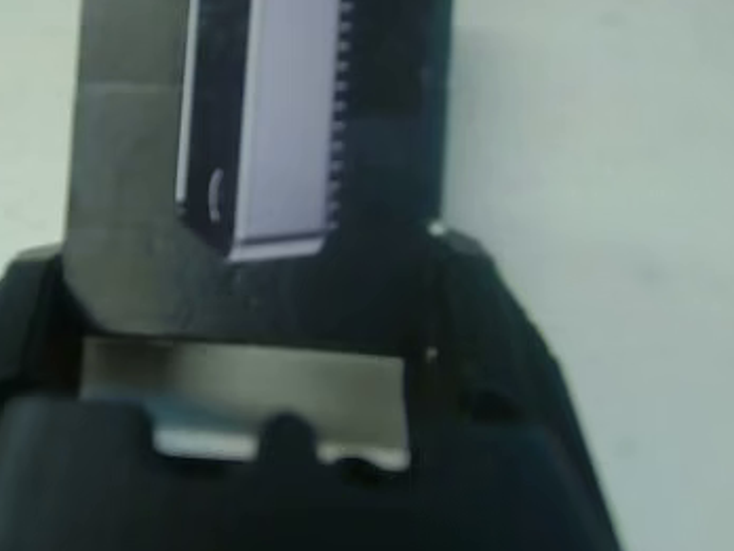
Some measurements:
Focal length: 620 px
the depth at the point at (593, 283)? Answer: 5.4 inches
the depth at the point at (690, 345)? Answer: 5.3 inches
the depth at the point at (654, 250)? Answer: 5.7 inches
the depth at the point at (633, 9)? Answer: 7.3 inches
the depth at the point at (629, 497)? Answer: 4.6 inches
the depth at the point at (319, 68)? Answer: 3.8 inches
